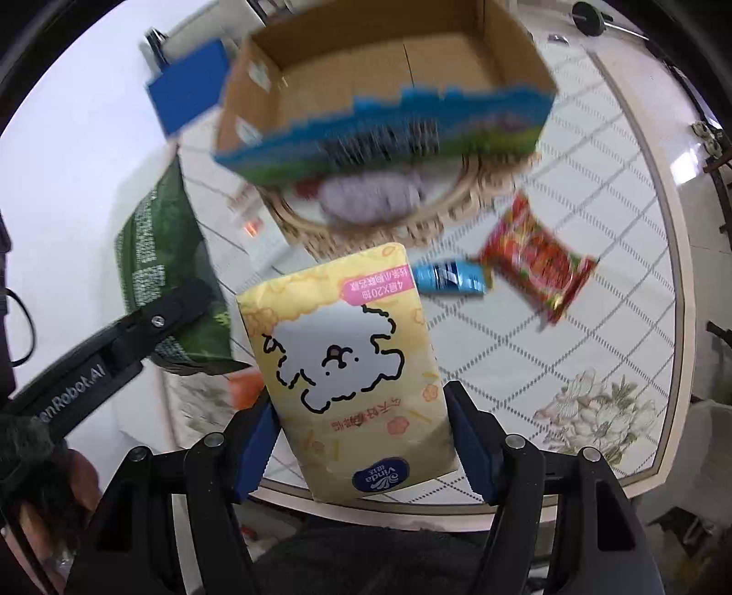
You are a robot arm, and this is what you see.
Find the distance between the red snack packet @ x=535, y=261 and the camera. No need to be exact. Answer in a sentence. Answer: Its depth is about 243 mm.
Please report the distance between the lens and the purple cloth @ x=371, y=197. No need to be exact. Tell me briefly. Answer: About 292 mm from the camera.
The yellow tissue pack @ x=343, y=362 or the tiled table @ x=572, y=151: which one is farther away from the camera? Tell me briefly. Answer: The tiled table, by depth.
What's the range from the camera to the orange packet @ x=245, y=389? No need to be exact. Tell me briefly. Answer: Estimated at 291 mm.
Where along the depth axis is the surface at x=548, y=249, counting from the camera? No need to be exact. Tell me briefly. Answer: 240 mm.
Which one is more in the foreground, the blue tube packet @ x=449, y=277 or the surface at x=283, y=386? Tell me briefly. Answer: Should be the surface at x=283, y=386.
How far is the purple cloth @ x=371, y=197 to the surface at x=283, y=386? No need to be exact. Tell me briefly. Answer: ~252 mm
